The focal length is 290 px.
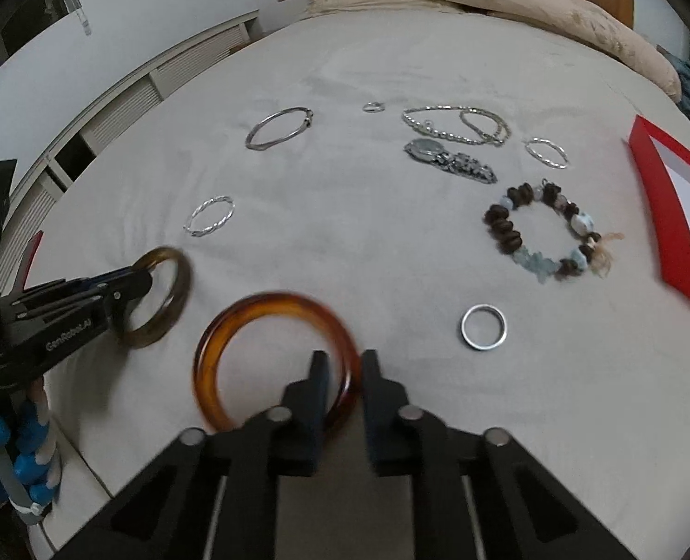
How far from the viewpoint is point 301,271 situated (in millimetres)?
139

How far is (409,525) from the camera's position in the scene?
0.073 m

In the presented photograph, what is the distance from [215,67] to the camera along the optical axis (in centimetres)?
59.2

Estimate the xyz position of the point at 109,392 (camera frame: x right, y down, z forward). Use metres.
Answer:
(-0.144, 0.068, 0.120)

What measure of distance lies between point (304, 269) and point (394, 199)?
0.064 metres

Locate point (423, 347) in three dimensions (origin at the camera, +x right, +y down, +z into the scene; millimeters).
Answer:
(32, 27, 109)

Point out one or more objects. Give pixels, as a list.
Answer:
- amber bangle (237, 325)
- beaded bracelet (507, 237)

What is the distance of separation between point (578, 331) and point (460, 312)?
0.199 ft

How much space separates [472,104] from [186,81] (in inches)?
60.88

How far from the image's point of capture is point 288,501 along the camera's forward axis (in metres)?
0.085

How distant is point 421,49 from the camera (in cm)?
32.6

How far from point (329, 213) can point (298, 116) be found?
0.144 meters

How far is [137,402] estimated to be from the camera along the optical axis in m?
0.115

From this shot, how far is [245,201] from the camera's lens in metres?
0.177

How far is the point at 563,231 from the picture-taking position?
12.4cm

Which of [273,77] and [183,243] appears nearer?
[183,243]

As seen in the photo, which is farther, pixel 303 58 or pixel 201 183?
pixel 303 58

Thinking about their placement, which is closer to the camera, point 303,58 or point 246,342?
point 246,342
